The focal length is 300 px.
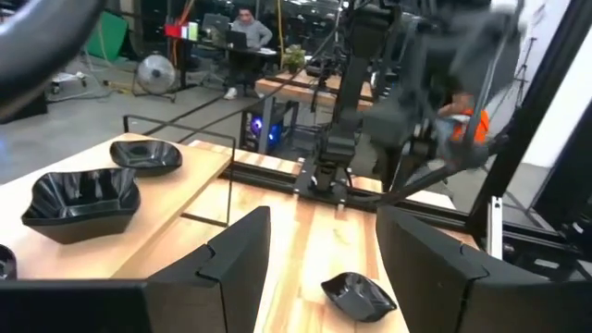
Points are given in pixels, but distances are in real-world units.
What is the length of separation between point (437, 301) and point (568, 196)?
2.925 meters

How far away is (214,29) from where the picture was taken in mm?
3643

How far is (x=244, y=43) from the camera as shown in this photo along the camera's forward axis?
3.647 metres

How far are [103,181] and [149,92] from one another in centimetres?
389.0

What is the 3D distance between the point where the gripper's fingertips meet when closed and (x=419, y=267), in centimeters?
4.0

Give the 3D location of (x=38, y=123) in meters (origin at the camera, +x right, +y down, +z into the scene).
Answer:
(-2.389, -0.423, 2.728)

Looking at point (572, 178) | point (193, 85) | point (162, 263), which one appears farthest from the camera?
point (193, 85)

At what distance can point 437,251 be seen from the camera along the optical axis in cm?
7.0

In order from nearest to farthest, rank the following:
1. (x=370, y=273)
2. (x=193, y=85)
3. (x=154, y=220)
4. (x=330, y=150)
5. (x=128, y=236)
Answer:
(x=128, y=236) → (x=154, y=220) → (x=370, y=273) → (x=330, y=150) → (x=193, y=85)

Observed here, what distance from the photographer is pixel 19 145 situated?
233.0cm

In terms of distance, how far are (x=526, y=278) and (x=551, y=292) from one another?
0.020m

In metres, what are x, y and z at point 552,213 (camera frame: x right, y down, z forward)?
(2.005, 0.345, 2.331)

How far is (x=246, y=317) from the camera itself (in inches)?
3.00

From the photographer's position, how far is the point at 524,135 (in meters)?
0.570

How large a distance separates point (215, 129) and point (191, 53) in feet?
5.055

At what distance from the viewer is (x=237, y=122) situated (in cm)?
349.1

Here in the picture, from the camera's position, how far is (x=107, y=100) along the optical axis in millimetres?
3544

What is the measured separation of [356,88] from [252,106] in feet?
6.592

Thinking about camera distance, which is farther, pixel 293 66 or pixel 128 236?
pixel 293 66

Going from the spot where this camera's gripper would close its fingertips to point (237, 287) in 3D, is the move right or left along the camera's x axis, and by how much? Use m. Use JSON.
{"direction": "left", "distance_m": 0.024}

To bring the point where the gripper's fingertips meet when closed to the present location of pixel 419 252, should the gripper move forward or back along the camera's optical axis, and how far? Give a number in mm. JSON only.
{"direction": "back", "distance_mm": 33}

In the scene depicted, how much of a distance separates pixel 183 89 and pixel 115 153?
4337mm

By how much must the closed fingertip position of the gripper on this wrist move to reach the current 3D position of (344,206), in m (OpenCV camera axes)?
(0.100, 0.069, 0.596)

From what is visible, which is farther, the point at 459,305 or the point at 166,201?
the point at 166,201

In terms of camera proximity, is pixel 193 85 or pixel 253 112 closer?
pixel 253 112

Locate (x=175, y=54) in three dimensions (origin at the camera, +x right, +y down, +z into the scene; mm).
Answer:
(-1600, -1505, 3887)

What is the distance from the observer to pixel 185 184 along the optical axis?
40.7 cm
